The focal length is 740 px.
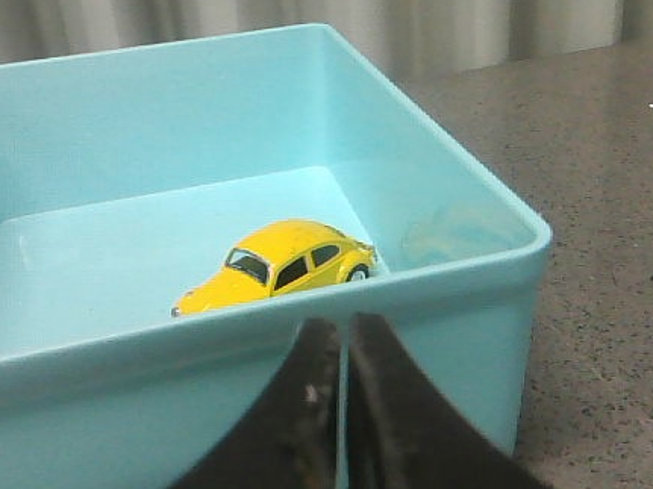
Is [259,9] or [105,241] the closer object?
[105,241]

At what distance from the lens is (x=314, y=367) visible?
0.307ft

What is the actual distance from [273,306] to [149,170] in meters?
0.311

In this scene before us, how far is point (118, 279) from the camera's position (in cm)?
41.3

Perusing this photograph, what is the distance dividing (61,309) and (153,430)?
0.197 metres

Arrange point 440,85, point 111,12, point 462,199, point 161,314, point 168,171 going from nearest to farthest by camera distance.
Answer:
point 462,199 → point 161,314 → point 168,171 → point 111,12 → point 440,85

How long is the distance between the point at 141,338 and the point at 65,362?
0.065ft

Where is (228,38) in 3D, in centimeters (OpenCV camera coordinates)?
(-6.2, -12.9, 46.0)

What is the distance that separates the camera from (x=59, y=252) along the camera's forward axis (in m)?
0.444

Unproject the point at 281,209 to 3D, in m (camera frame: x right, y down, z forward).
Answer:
(-0.028, -0.022, 0.466)

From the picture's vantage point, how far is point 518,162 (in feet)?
1.721

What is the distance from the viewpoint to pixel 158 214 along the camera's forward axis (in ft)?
1.561

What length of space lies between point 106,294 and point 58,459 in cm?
19.5

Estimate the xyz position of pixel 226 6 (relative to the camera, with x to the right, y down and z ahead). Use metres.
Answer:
(-0.085, -0.203, 0.628)

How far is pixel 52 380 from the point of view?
0.651ft

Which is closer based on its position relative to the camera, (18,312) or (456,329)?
(456,329)

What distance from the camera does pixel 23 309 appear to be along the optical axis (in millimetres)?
393

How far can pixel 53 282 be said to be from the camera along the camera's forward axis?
415 millimetres

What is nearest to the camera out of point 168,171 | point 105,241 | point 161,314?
point 161,314

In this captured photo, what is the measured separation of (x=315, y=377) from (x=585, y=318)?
0.293 m

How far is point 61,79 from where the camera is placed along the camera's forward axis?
0.450 meters

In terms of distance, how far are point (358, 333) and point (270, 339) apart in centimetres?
10.5

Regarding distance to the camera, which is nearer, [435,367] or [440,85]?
[435,367]
